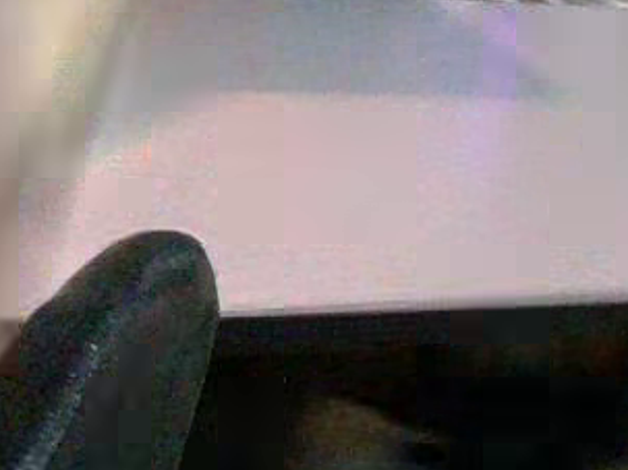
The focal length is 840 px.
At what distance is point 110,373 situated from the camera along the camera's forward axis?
73 millimetres

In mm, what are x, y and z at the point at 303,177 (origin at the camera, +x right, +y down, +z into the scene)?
(-4, -26, 392)

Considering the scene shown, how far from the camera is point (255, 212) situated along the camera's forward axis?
1.154ft

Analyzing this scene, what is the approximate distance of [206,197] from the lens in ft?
1.187

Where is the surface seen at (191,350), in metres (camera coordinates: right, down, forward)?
(-0.013, 0.013, 0.096)

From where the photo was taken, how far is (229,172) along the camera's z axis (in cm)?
38.9

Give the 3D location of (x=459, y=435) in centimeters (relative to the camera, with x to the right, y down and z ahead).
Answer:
(15.7, 21.7, 88.9)

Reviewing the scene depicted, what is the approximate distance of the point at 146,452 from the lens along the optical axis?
0.080m

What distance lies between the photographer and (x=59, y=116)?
1.481 ft

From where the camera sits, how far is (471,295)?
29.1 cm

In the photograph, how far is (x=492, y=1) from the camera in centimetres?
87.7

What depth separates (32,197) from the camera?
348 millimetres

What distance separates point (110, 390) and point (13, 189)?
316 millimetres
